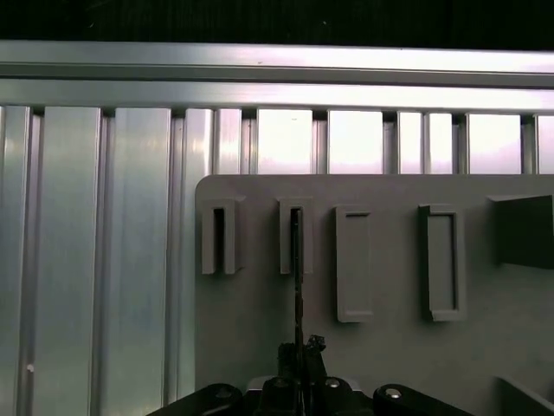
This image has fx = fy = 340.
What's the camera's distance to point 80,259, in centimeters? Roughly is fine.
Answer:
~19 cm
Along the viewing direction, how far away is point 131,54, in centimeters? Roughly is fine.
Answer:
~19 cm
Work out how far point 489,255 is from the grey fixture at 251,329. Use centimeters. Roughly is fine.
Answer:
~13 cm
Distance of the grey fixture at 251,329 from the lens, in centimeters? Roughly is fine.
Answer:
~18 cm
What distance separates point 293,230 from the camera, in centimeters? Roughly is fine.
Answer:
~17 cm
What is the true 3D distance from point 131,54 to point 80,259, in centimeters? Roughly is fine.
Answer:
~12 cm
